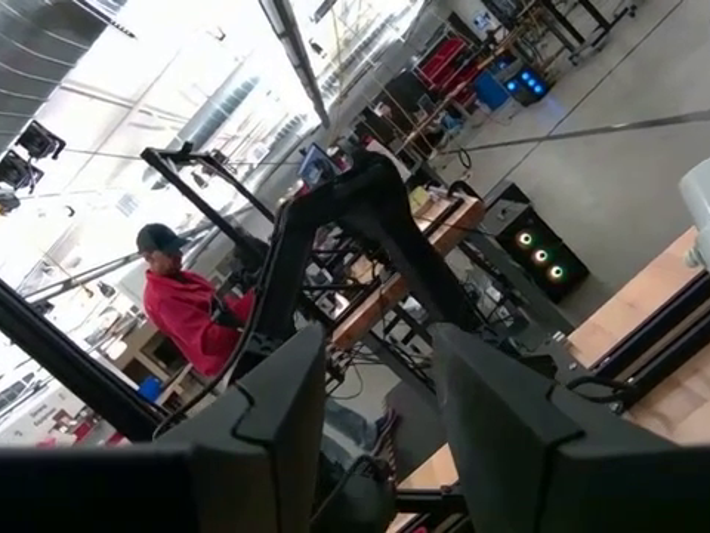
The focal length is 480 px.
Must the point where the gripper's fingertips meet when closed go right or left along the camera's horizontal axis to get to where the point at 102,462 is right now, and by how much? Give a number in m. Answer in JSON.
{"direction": "left", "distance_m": 0.024}

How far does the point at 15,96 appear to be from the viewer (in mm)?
2193

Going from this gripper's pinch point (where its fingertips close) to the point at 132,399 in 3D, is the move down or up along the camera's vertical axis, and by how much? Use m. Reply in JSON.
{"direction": "down", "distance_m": 0.144}

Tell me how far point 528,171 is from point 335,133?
2021 mm

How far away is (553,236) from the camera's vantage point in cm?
246.2

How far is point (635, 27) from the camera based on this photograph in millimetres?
4780

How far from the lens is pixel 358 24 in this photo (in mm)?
4958

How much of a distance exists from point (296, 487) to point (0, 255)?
4.387 metres

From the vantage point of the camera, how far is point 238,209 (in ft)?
12.846

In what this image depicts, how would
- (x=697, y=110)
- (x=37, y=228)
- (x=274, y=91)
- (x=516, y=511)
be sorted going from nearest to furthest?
1. (x=516, y=511)
2. (x=697, y=110)
3. (x=37, y=228)
4. (x=274, y=91)

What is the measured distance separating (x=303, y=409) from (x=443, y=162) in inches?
220.17

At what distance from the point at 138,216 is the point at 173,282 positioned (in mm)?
2565

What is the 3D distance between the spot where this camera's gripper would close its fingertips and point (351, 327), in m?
1.773

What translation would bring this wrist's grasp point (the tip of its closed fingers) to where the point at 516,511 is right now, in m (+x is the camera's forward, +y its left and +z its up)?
(-0.040, -0.017, -0.017)

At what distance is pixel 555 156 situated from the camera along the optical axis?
413.6 centimetres

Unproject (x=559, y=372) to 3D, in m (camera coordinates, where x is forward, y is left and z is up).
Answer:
(0.665, -0.278, -0.144)

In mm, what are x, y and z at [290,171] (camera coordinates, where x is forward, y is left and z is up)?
(5104, 690, 1015)

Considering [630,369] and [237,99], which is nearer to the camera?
[630,369]

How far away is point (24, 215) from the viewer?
139.72 inches

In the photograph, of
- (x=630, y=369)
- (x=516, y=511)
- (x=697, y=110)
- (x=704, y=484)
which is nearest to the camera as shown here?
(x=704, y=484)

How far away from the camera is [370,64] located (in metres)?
5.054

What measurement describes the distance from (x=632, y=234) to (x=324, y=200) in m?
2.392

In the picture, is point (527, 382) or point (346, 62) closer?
point (527, 382)

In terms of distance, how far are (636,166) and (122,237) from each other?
13.819 ft

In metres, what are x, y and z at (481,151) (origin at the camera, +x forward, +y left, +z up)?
(5.492, -1.423, 1.298)

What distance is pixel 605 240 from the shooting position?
259.2cm

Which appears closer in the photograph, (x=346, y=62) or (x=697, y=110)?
(x=697, y=110)
